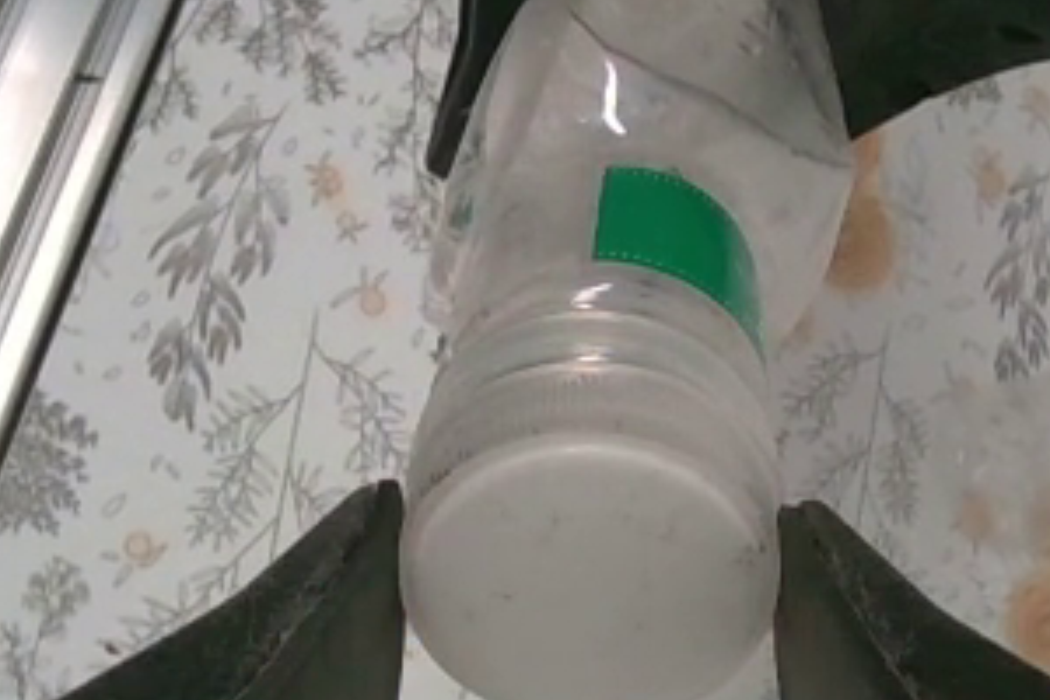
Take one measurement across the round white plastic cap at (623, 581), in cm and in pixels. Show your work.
True span ≈ 3.7 cm
Edge pixels: (404, 581), (775, 581)
Span in the image = 775 - 404 = 371 px
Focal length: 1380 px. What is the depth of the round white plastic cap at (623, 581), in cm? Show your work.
Distance = focal length * true span / span in the image = 1380 * 3.7 / 371 = 13.8 cm
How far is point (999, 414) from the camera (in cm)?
54.2
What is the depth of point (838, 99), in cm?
22.5
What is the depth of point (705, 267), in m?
0.16
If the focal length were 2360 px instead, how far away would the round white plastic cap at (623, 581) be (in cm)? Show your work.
Distance = focal length * true span / span in the image = 2360 * 3.7 / 371 = 23.5 cm
